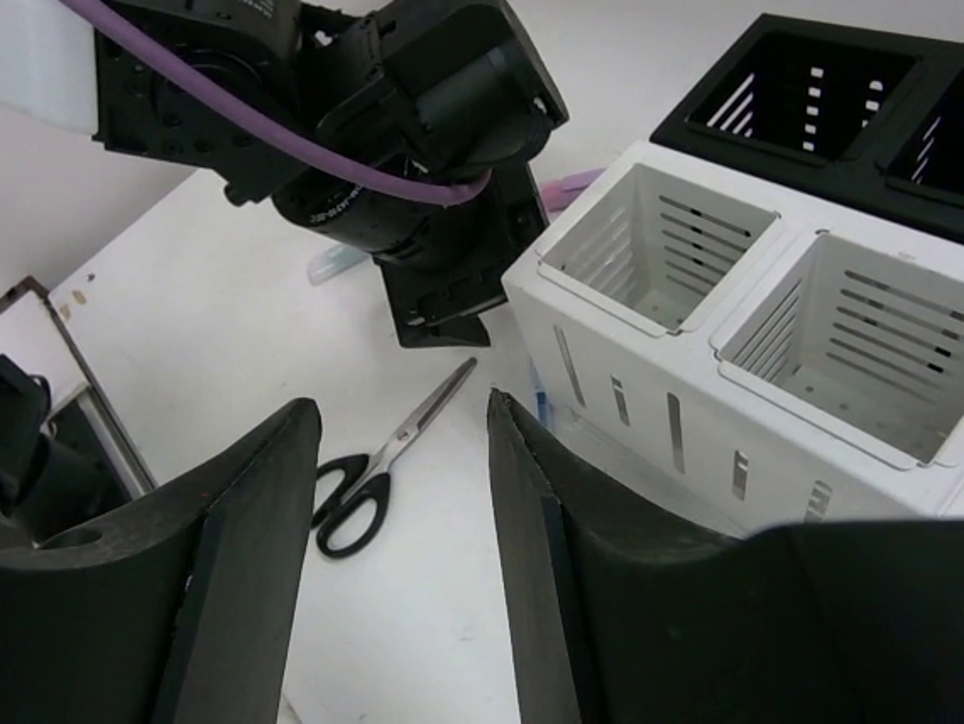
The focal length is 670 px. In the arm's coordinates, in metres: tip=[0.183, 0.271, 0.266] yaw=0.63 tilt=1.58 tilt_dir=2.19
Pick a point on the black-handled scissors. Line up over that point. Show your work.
Black-handled scissors: at (367, 482)
Going straight down, the gripper lands at: (587, 667)
Gap right in the picture: about -0.118 m
Gap up in the picture: about 0.115 m
Picture right, in the arm's axes = (cos(yaw), sin(yaw)) = (cos(0.63), sin(0.63)) = (0.808, 0.589)
Picture up, in the arm's axes = (-sin(yaw), cos(yaw)) = (-0.589, 0.808)
Move = gap right * picture right + gap up * picture up = -0.118 * (0.808, 0.589) + 0.115 * (-0.589, 0.808) = (-0.163, 0.023) m
Target = tip + move = (0.183, 0.271) + (-0.163, 0.023) = (0.020, 0.294) m
Length of the move = sqrt((-0.163)^2 + 0.023^2) = 0.165 m
Lined up before moving (within 0.02 m)? 0.165 >= 0.02, so no
